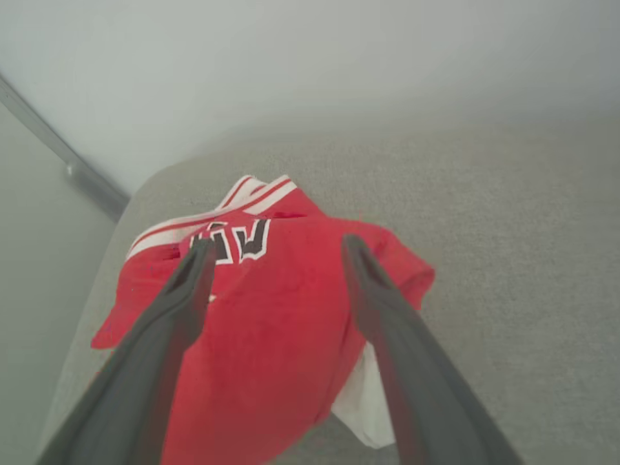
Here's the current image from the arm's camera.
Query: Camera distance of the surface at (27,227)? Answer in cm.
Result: Approximately 45 cm
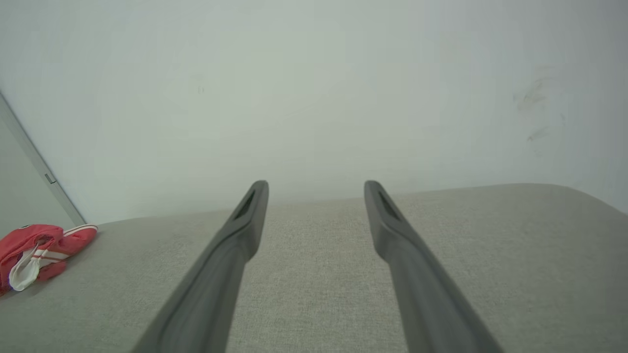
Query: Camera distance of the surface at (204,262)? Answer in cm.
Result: Approximately 7 cm
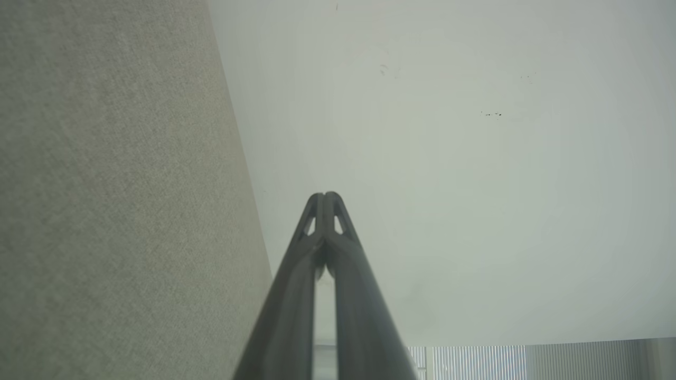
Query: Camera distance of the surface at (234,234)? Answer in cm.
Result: Approximately 31 cm
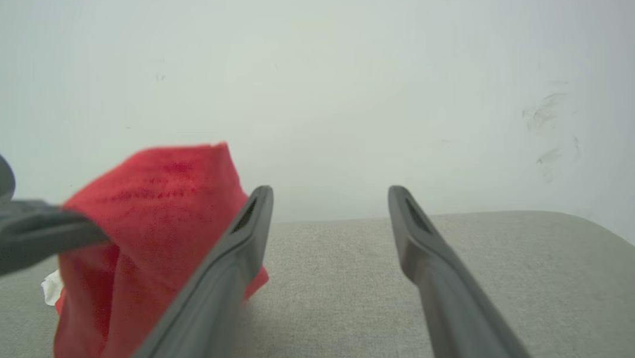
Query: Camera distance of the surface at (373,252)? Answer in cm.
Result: Approximately 36 cm
